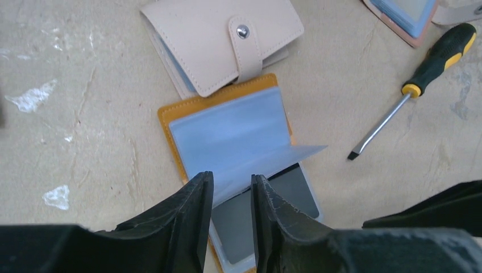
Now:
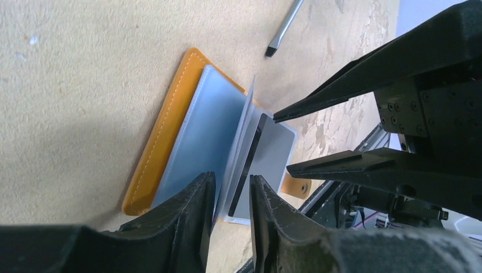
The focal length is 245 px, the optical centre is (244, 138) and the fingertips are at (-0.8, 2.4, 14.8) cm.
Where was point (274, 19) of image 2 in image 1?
[361, 128]
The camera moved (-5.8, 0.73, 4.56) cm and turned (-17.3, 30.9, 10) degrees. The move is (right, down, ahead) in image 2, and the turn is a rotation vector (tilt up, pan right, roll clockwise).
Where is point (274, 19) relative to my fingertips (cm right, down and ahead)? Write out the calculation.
Same point in image 1: (361, 128)
Lens distortion: small
Without the rotation = (361, 128) rotated by (17.3, -30.9, -10) degrees = (213, 45)
Parallax in x = 213 - 274 = -61 px
Pixels from centre = 213 - 244 = -31 px
Depth = (focal length * move right - pixels from centre * move ahead) / parallax = (245 * (-5.8) - (-31) * 4.56) / (-61) = (-1421 - (-141.36)) / (-61) = -1279.64 / (-61) = 21.0 cm
Right of the camera = (x - centre x) * depth / focal length = (274 - 244) * 21.0 / 245 = 2.6 cm
Down from the camera = (y - centre y) * depth / focal length = (19 - 138) * 21.0 / 245 = -10.2 cm
From the fingertips = (right, down, depth) - fingertips = (2.6, -10.2, 21.0) - (-0.8, 2.4, 14.8) = (3.4, -12.6, 6.2) cm
Between the fingers? no
